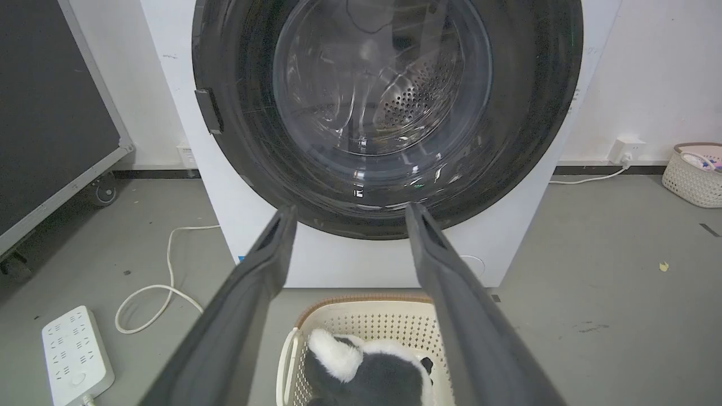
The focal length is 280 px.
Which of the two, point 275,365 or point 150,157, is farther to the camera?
point 150,157

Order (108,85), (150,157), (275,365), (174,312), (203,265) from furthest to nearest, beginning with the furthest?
(150,157) → (108,85) → (203,265) → (174,312) → (275,365)

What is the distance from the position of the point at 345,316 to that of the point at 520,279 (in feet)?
1.57

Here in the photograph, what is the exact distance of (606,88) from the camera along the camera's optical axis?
2.880ft

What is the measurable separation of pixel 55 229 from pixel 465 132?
132.3 centimetres

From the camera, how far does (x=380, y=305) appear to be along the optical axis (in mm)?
502

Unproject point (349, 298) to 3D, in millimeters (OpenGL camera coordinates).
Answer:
(-15, -182, -488)

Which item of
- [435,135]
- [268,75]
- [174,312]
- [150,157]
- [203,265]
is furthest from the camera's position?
[150,157]

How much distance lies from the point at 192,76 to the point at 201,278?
543 millimetres

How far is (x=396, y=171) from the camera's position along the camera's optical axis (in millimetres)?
485

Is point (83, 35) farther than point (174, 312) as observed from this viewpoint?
Yes

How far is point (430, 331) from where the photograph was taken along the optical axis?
1.667ft

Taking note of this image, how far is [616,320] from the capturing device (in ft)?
1.95

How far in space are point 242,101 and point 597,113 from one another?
115.1cm

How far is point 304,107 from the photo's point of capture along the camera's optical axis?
0.43 m

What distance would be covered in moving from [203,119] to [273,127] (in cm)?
9.3

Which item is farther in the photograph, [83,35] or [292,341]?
[83,35]

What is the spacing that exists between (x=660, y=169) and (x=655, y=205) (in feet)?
0.93

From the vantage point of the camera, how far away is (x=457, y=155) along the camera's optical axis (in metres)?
0.42

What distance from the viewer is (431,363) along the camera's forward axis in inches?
17.67

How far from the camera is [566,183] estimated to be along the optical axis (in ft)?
3.38

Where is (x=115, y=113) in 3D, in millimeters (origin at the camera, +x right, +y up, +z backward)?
(-871, 299, -959)

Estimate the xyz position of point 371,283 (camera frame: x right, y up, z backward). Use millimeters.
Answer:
(33, -202, -635)
